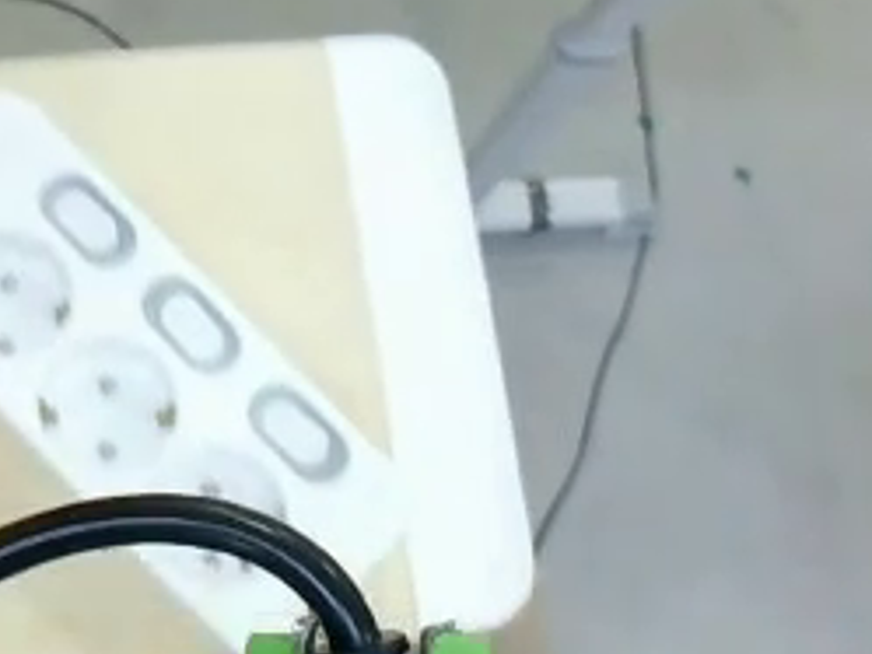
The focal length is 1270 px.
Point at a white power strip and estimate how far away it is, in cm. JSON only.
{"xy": [103, 344], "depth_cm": 34.7}
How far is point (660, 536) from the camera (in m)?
1.425
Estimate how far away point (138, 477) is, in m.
0.341
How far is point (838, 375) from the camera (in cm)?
152.0
